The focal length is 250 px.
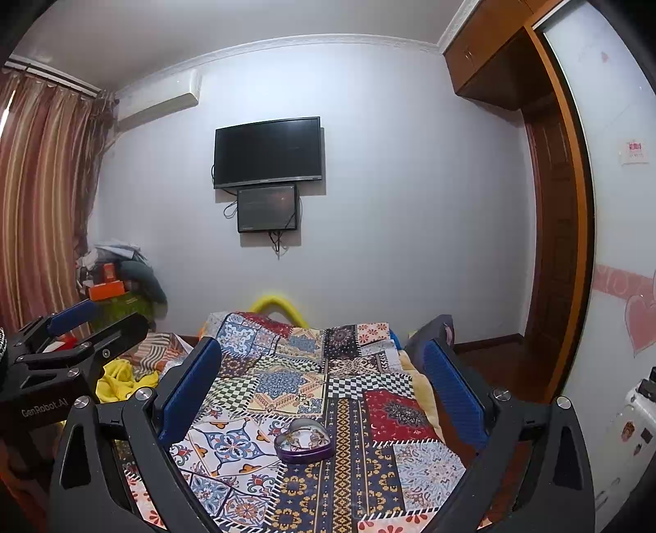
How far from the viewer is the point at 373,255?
1.64 m

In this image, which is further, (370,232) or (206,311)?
(206,311)

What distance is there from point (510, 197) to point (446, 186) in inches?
24.46

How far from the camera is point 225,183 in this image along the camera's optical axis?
1.53 metres

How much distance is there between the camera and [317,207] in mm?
1608

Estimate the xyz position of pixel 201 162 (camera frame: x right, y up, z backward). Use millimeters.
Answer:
(-856, 788, -1580)

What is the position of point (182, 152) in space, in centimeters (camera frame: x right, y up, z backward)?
(-104.2, 90.2, -157.0)

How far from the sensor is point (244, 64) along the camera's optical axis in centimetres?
143.3

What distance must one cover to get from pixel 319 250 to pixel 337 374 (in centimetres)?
100.2

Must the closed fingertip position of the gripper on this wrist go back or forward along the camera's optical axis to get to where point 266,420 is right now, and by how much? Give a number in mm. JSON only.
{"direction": "forward", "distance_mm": 330}

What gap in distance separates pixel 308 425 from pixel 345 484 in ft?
0.49

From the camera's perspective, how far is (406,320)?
171.0 cm

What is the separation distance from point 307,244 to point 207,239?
0.72 metres

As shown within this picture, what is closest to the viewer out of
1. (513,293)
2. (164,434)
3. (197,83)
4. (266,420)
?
(164,434)

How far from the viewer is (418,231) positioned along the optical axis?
1.61m

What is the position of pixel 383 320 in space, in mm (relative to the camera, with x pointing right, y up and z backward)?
(446, -343, -1714)

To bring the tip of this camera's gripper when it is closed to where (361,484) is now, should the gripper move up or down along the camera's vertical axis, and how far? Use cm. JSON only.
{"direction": "down", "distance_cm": 28.5}

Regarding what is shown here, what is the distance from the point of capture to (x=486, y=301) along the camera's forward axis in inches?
65.83

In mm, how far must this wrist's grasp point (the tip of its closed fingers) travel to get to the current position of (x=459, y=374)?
72

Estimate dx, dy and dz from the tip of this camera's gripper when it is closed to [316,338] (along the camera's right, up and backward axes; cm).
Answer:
(-1.3, -23.9, -89.6)

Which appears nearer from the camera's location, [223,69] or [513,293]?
[223,69]

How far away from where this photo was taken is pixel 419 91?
56.31 inches

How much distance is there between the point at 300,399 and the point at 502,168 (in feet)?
6.87

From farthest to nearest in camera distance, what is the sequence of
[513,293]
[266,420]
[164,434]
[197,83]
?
[513,293], [197,83], [266,420], [164,434]

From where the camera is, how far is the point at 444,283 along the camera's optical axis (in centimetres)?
166.0

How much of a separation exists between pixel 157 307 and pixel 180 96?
5.577 ft

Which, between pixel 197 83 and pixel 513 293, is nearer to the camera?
pixel 197 83
